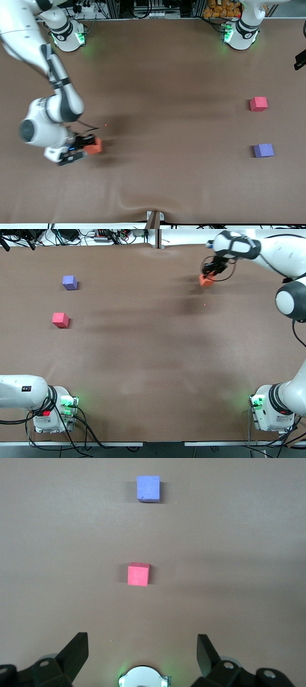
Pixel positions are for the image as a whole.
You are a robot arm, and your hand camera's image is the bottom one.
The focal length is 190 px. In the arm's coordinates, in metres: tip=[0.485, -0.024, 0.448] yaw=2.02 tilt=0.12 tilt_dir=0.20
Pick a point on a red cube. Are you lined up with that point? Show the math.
Red cube: at (138, 574)
Going straight down, the gripper lands at: (155, 564)
Offset right in the image ≈ -0.050 m
Offset up in the image ≈ -0.020 m
Image right, in the arm's axes = (cos(yaw), sin(yaw)) = (cos(2.02), sin(2.02)) = (-0.434, 0.901)
Image up, in the arm's axes = (-sin(yaw), cos(yaw)) = (-0.901, -0.434)
Move = offset right · image right + offset up · image up = -0.050 · (-0.434, 0.901) + (-0.020) · (-0.901, -0.434) = (0.040, -0.036) m
Target = tip + move = (0.485, -0.024) + (0.040, -0.036) = (0.525, -0.060) m
Length of the move = √(0.040² + (-0.036)²) = 0.054 m
Lined up (within 0.02 m)? 0.054 ≥ 0.02, so no
